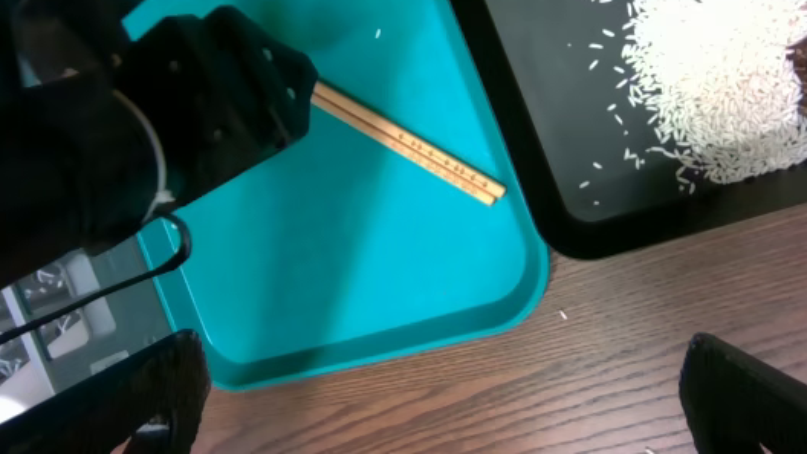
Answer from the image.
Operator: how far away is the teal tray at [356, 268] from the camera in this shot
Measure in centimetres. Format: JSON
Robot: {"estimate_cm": 33.7}
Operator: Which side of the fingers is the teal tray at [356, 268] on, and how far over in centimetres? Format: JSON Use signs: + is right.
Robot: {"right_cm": -5.9}
